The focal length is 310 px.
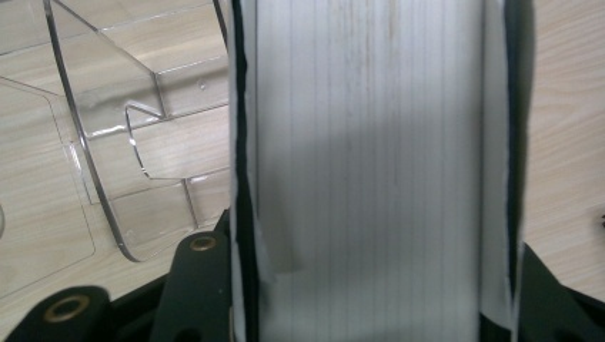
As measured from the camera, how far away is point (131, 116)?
26.8 centimetres

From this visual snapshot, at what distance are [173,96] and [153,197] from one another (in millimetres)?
91

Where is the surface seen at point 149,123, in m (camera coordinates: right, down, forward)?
(-0.134, -0.042, 0.270)

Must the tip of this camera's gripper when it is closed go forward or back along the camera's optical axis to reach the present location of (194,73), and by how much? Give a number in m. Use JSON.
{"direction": "forward", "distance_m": 0.158}

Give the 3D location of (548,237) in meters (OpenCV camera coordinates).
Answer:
(0.243, 0.065, 0.303)

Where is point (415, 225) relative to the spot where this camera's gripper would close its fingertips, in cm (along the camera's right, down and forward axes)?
(1.5, 0.4, -4.7)

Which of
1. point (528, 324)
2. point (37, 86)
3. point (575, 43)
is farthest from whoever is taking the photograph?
point (575, 43)

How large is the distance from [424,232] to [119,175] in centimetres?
27.5

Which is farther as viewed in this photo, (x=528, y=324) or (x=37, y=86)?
(x=37, y=86)

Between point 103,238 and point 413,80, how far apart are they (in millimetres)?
294

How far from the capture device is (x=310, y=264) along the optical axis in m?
0.07

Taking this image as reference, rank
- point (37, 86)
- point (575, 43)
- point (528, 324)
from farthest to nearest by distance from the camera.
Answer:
point (575, 43) → point (37, 86) → point (528, 324)

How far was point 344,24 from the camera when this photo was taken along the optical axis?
0.06 metres

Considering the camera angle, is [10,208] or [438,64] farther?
[10,208]

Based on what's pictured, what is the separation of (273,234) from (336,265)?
15mm

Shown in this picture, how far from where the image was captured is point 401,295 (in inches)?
2.64

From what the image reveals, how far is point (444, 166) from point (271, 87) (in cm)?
4.0

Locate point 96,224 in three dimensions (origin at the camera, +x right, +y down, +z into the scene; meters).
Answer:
(-0.180, 0.046, 0.267)

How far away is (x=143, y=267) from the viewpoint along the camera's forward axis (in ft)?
0.90

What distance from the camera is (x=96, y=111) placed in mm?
264

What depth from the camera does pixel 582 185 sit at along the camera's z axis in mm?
304

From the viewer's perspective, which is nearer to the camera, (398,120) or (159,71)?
(398,120)

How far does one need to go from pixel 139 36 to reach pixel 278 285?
0.923 ft

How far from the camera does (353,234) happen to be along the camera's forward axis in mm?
66

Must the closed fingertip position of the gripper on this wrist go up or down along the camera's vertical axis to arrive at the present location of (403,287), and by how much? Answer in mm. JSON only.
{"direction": "down", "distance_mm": 18}

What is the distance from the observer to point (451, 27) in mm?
64

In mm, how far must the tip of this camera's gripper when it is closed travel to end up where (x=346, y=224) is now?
47
